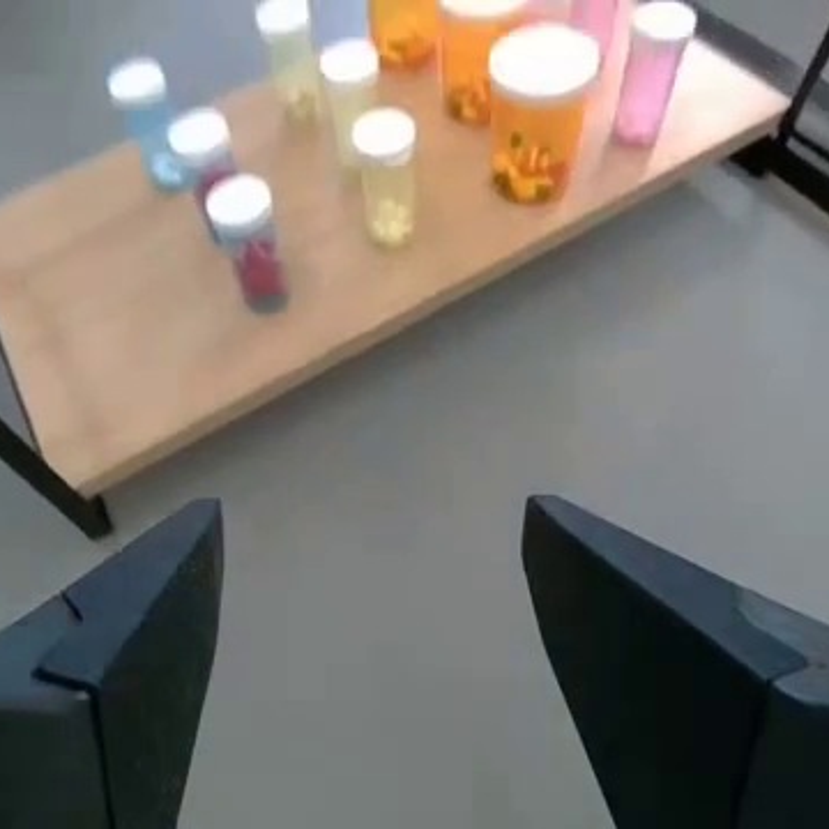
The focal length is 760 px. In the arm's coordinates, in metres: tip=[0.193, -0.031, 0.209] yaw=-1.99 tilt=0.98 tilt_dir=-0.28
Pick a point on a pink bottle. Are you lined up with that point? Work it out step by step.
Pink bottle: at (639, 125)
Going straight down, the gripper lands at: (459, 788)
Gap right in the image ≈ 0.125 m
Gap up in the image ≈ 0.290 m
Image right, in the arm's axes = (cos(yaw), sin(yaw)) = (cos(-1.99), sin(-1.99)) = (-0.407, -0.913)
Image up, in the arm's axes = (-sin(yaw), cos(yaw)) = (0.913, -0.407)
Move = gap right × image right + gap up × image up = 0.125 × (-0.407, -0.913) + 0.290 × (0.913, -0.407) = (0.214, -0.232) m
Goal = tip + move = (0.193, -0.031) + (0.214, -0.232) = (0.407, -0.263) m
Distance to move = √(0.214² + (-0.232)²) = 0.316 m
Lined up (within 0.02 m)? 0.316 ≥ 0.02, so no
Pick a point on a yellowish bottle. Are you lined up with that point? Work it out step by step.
Yellowish bottle: at (348, 58)
Going straight down, the gripper lands at: (459, 788)
Gap right in the image ≈ -0.015 m
Gap up in the image ≈ 0.316 m
Image right, in the arm's axes = (cos(yaw), sin(yaw)) = (cos(-1.99), sin(-1.99)) = (-0.407, -0.913)
Image up, in the arm's axes = (-sin(yaw), cos(yaw)) = (0.913, -0.407)
Move = gap right × image right + gap up × image up = -0.015 × (-0.407, -0.913) + 0.316 × (0.913, -0.407) = (0.295, -0.115) m
Goal = tip + move = (0.193, -0.031) + (0.295, -0.115) = (0.488, -0.146) m
Distance to move = √(0.295² + (-0.115)²) = 0.317 m
Lined up (within 0.02 m)? 0.317 ≥ 0.02, so no
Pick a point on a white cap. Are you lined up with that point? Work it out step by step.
White cap: at (546, 56)
Going straight down, the gripper lands at: (459, 788)
Gap right in the image ≈ 0.077 m
Gap up in the image ≈ 0.291 m
Image right, in the arm's axes = (cos(yaw), sin(yaw)) = (cos(-1.99), sin(-1.99)) = (-0.407, -0.913)
Image up, in the arm's axes = (-sin(yaw), cos(yaw)) = (0.913, -0.407)
Move = gap right × image right + gap up × image up = 0.077 × (-0.407, -0.913) + 0.291 × (0.913, -0.407) = (0.234, -0.189) m
Goal = tip + move = (0.193, -0.031) + (0.234, -0.189) = (0.427, -0.220) m
Distance to move = √(0.234² + (-0.189)²) = 0.301 m
Lined up (within 0.02 m)? 0.301 ≥ 0.02, so no
